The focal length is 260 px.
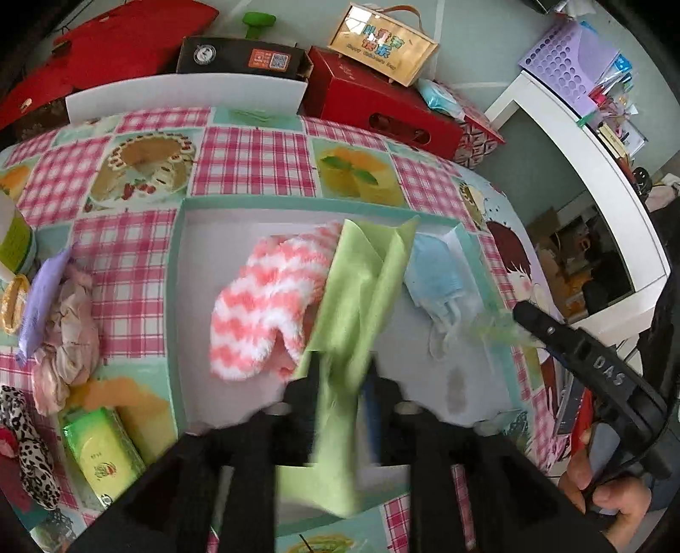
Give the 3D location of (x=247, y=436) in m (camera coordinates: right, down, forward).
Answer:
(-0.026, 0.041, 0.063)

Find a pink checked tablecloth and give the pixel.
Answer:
(255, 149)

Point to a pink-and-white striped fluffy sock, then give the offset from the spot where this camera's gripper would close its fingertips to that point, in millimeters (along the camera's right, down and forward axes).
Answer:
(268, 306), offset (-38, -27, 7)

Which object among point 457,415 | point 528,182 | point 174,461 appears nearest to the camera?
point 174,461

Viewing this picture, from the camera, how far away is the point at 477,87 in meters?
0.534

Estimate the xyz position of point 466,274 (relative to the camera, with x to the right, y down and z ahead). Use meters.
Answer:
(0.148, -0.022, 0.277)

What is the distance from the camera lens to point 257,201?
186mm

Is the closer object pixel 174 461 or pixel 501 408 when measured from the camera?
pixel 174 461

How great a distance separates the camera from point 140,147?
185 mm

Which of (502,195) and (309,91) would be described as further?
(502,195)

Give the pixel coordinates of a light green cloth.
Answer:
(361,289)

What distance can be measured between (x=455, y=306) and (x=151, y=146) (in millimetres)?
352

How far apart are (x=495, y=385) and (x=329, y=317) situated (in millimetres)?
235

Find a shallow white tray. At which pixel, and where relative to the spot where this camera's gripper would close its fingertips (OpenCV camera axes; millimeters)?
[181, 298], offset (-108, -31, 26)

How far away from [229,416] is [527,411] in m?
0.339

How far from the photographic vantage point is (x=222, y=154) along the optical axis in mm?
222

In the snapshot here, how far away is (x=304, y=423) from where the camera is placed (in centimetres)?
7.5

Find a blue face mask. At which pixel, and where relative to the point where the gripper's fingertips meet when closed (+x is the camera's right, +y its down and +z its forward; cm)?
[442, 281], offset (9.3, -4.5, 9.1)

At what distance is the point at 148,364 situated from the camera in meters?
0.135

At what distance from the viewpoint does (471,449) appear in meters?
0.061

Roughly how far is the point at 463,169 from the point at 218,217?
1.511 feet

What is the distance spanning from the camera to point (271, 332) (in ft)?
0.428
